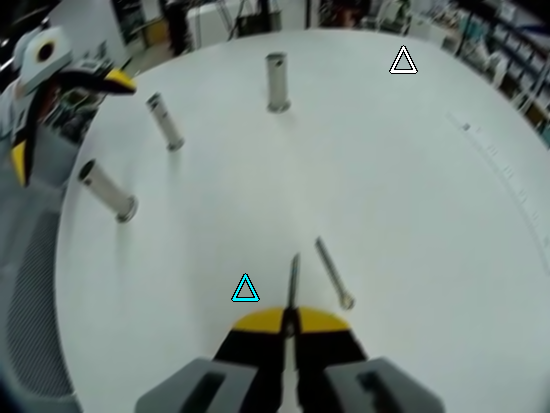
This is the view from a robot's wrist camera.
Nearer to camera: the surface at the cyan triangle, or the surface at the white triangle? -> the surface at the cyan triangle
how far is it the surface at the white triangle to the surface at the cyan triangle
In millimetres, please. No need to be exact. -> 534 millimeters
